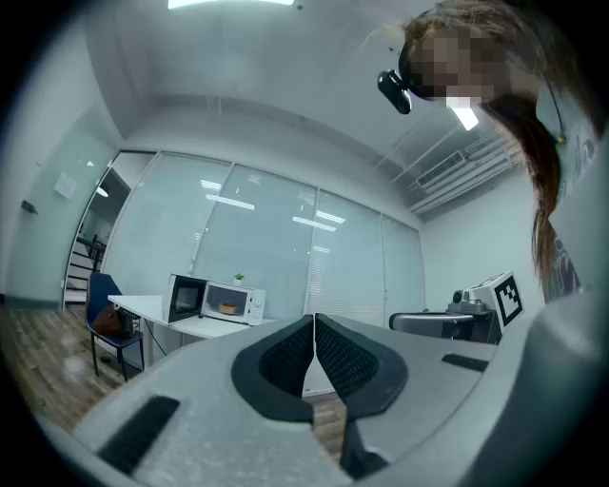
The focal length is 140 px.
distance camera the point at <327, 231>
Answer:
1.64 meters
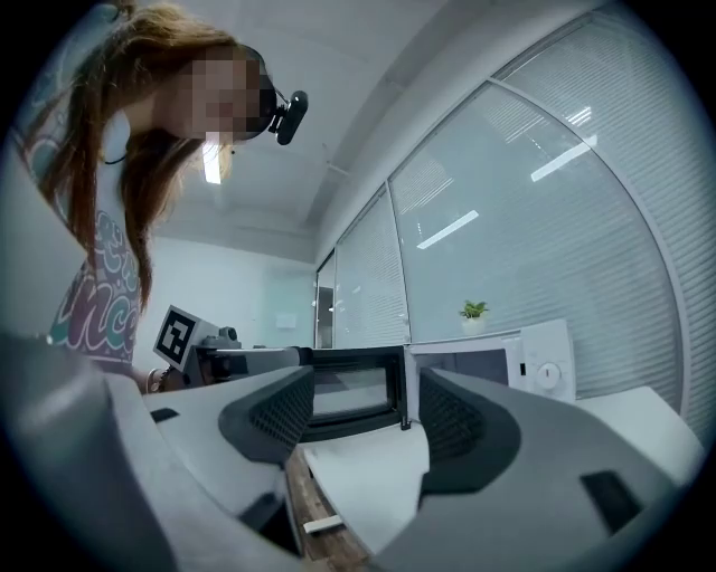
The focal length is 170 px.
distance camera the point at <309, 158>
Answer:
1.86 meters
